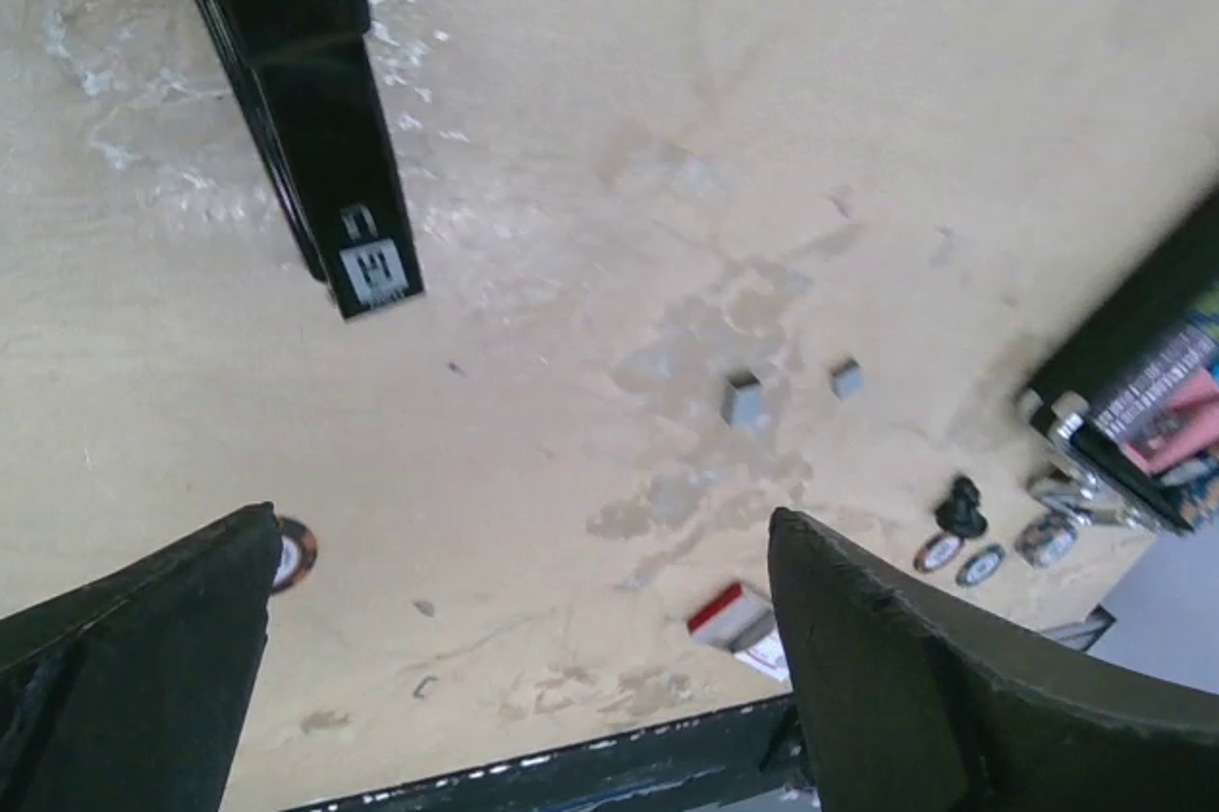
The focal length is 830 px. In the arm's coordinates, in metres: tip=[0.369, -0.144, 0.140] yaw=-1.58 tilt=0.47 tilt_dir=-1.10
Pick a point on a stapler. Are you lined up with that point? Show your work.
Stapler: pixel (317, 128)
Where the gripper would land: (392, 288)
Gap right in the image: about -0.013 m
Gap up in the image: about 0.048 m
Image right, in the arm's axes = (cos(yaw), sin(yaw)) = (cos(-1.58), sin(-1.58)) = (-0.009, -1.000)
Image up, in the arm's axes = (-sin(yaw), cos(yaw)) = (1.000, -0.009)
Move = gap right * image right + gap up * image up = -0.013 * (-0.009, -1.000) + 0.048 * (1.000, -0.009) = (0.048, 0.013) m
Target = tip + move = (0.369, -0.144) + (0.048, 0.013) = (0.417, -0.131) m
Distance to move = sqrt(0.048^2 + 0.013^2) = 0.050 m
Lined up (within 0.02 m)? 0.050 >= 0.02, so no
